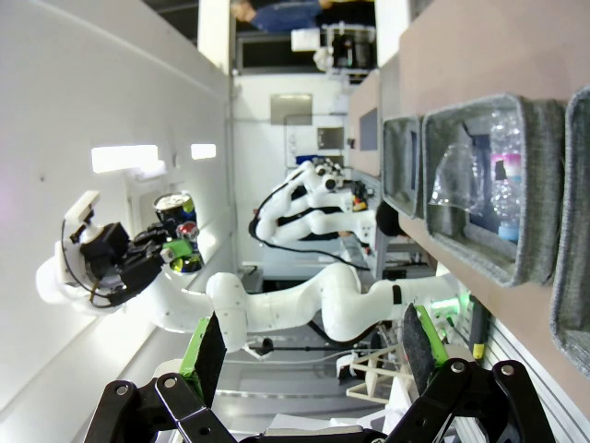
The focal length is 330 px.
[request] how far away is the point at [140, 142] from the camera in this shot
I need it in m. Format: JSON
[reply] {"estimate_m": 2.79}
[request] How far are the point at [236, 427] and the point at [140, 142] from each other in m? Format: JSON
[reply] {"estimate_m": 3.10}
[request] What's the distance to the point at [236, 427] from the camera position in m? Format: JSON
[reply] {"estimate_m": 3.25}
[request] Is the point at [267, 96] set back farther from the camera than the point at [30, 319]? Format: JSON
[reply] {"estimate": true}
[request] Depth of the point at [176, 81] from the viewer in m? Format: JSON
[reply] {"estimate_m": 3.54}
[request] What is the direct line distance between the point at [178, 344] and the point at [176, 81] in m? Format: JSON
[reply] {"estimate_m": 3.01}
